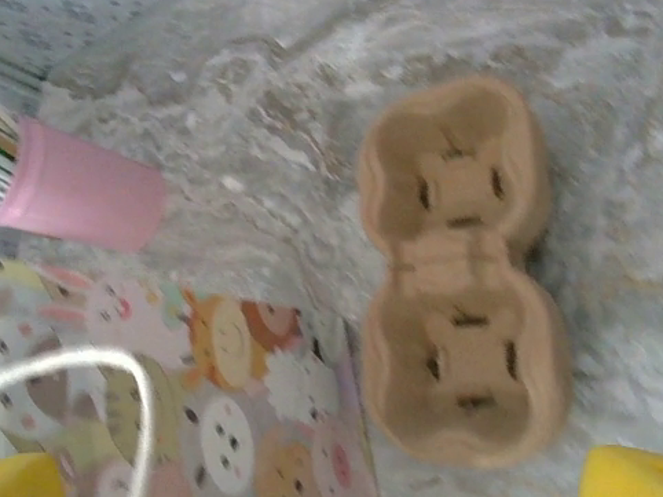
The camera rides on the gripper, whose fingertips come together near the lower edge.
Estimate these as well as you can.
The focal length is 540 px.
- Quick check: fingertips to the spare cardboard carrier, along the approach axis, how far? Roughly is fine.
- 19 centimeters
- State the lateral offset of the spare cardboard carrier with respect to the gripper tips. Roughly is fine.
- Right 8 centimeters
